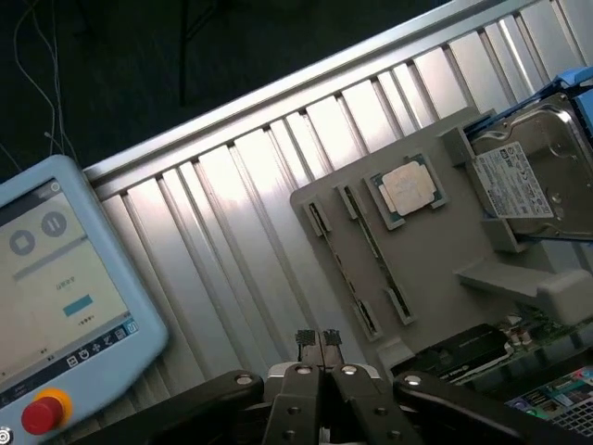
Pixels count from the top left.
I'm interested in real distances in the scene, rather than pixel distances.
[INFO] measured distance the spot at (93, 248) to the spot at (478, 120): 371 millimeters
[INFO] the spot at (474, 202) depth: 360 millimeters
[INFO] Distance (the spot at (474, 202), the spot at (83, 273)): 383 millimeters
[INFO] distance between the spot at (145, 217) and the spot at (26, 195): 108 millimeters
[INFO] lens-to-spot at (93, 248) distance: 339 millimeters
